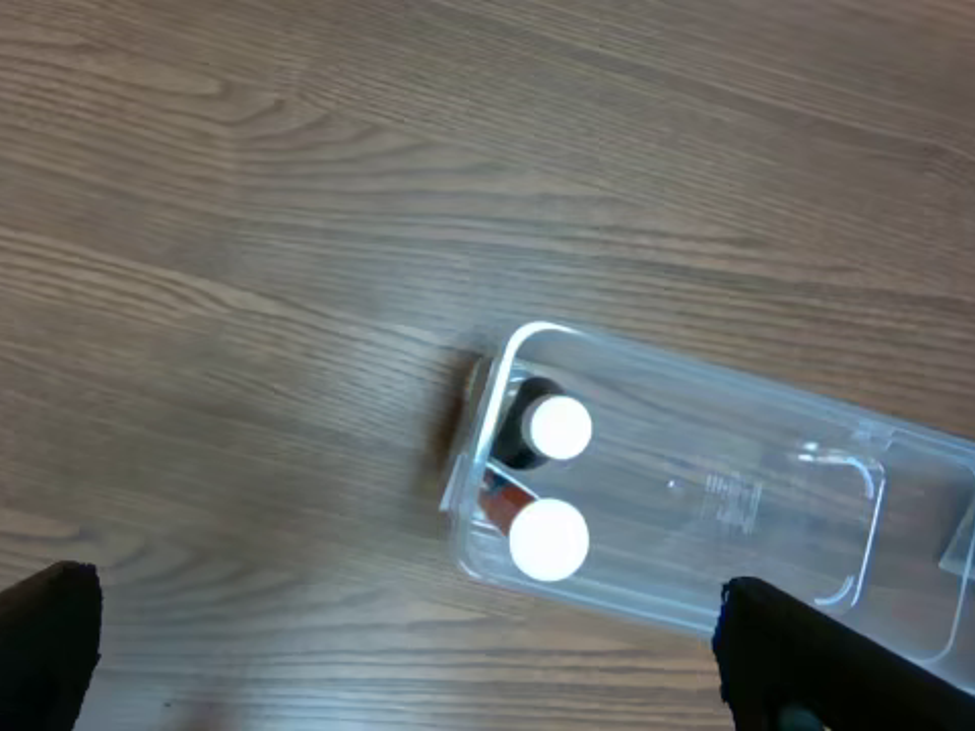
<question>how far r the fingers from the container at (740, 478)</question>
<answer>About 16.3 in.</answer>
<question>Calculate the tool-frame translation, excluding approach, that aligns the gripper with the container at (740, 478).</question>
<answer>8.8 in to the right and 7.4 in down.</answer>
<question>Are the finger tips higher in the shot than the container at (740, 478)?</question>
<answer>No.</answer>
